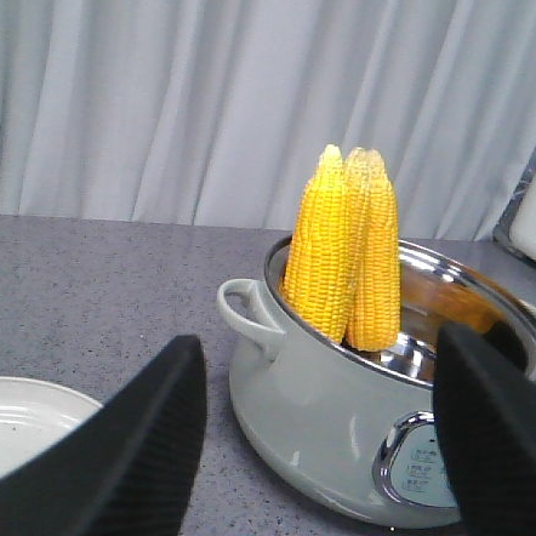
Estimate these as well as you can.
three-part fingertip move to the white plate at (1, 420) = 21.4 cm left, 20.6 cm down and 24.1 cm forward
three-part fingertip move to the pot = 1.7 cm right, 18.9 cm down and 21.9 cm forward
